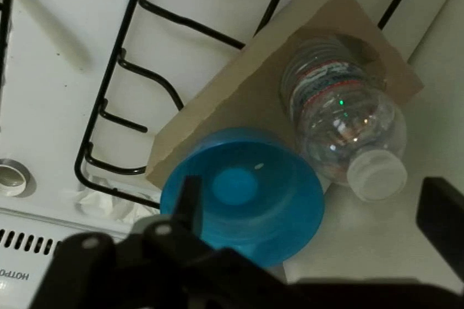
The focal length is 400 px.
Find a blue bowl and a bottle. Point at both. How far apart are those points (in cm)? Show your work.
Blue bowl: pixel (244, 197), depth ≈ 34.6 cm
Bottle: pixel (345, 109), depth ≈ 24.4 cm
Difference across the image ≈ 8.7 cm
Depth difference = 34.6 − 24.4 = 10.2 cm
Total distance = √(difference across the image² + depth difference²) = √(8.7² + 10.2²) = 13.4 cm
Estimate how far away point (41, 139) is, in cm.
45.0
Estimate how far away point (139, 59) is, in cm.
40.6
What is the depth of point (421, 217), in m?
0.158
